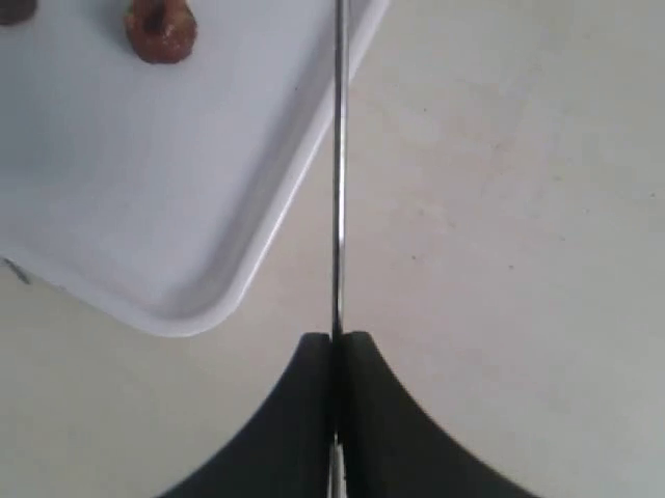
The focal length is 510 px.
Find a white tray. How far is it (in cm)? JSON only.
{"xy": [151, 178], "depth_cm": 20.4}
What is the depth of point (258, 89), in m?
0.201
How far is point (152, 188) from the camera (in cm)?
20.4
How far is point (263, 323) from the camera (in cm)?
20.1
